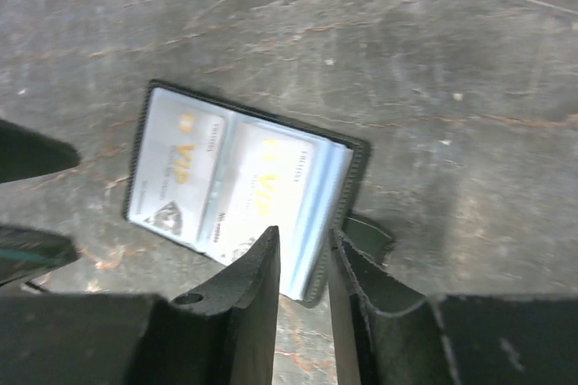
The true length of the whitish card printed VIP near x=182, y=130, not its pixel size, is 0.089 meters.
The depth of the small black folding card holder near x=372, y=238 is 0.197 meters.
